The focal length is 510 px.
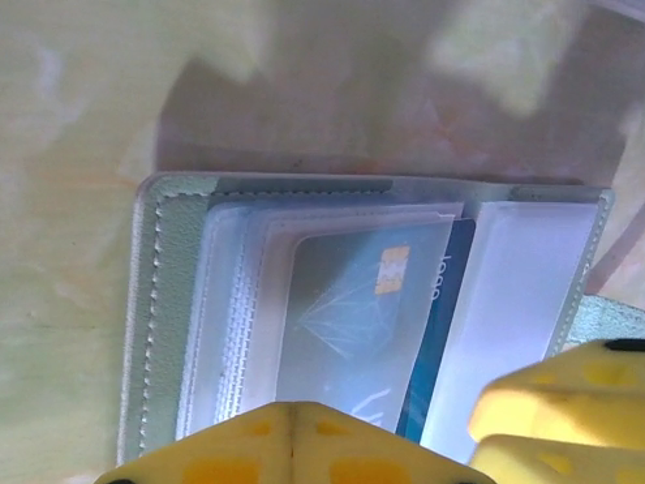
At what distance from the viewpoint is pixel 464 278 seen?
136mm

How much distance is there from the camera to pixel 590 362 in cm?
12.5

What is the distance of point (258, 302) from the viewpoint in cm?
9.6

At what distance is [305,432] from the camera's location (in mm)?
77

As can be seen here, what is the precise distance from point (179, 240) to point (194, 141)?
0.058 ft

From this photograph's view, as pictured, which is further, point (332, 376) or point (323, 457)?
point (332, 376)

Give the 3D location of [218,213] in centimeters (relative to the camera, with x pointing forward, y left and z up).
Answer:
(8.9, 1.8, 0.5)

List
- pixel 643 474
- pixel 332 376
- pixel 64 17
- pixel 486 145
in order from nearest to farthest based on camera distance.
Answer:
pixel 64 17, pixel 643 474, pixel 332 376, pixel 486 145

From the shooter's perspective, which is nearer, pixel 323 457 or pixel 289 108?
pixel 323 457

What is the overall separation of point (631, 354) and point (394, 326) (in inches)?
2.25

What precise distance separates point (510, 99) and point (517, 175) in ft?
0.078

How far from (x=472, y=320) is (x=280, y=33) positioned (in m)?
0.095

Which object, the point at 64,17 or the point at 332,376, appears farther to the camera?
the point at 332,376

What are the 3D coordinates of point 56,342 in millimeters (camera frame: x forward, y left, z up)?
(86, 47, -18)

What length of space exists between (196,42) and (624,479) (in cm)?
10.4

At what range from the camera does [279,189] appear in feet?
0.325

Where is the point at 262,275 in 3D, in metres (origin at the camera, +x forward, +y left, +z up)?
(0.094, 0.011, -0.006)

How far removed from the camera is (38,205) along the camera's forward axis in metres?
0.077

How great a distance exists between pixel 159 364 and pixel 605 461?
0.083m

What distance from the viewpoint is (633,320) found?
0.188m

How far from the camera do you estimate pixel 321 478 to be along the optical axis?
66mm

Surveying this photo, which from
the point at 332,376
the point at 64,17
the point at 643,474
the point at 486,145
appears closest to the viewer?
the point at 64,17

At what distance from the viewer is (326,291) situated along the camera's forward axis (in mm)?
104
